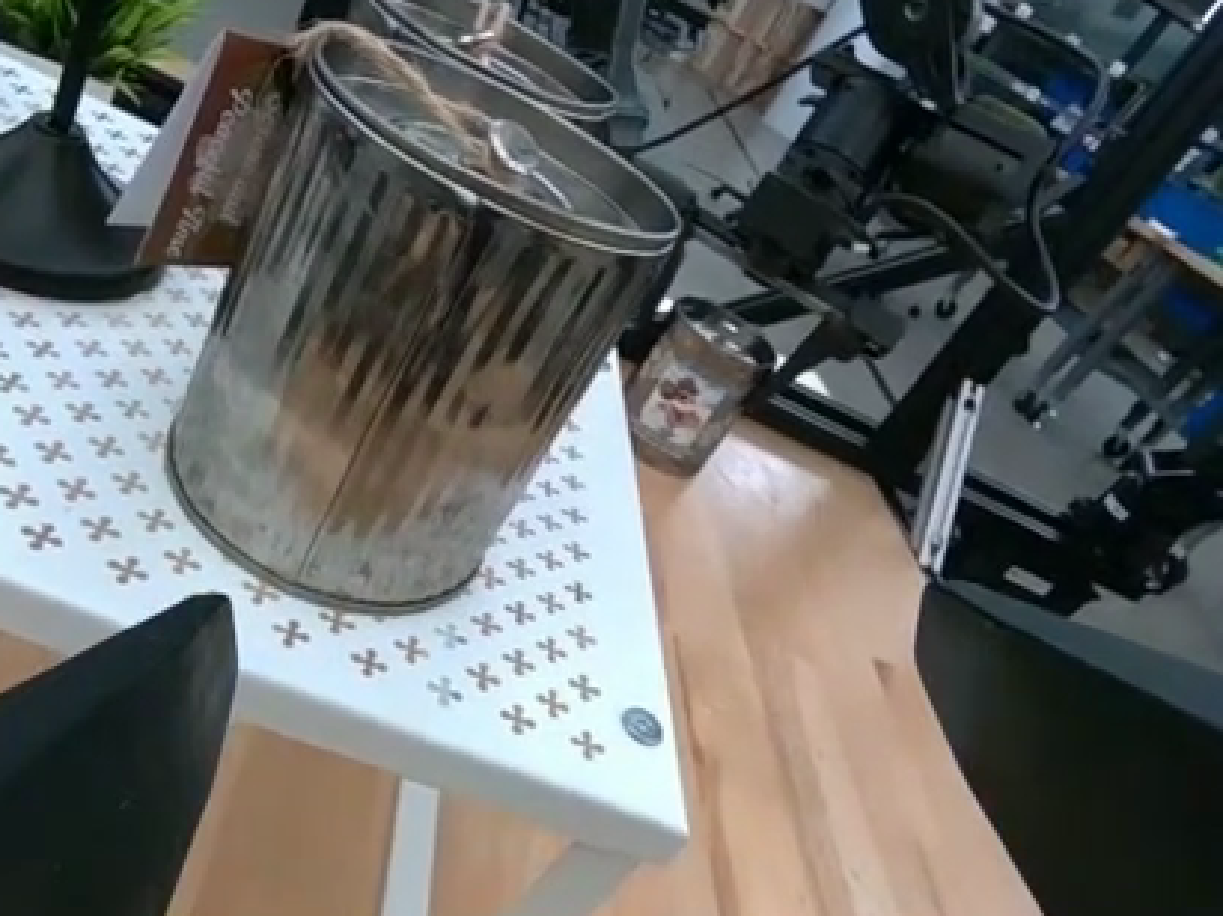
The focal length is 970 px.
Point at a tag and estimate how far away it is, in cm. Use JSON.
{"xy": [197, 185], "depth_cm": 18.5}
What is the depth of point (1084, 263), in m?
0.683
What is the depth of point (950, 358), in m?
0.743
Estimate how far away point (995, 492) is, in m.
0.838
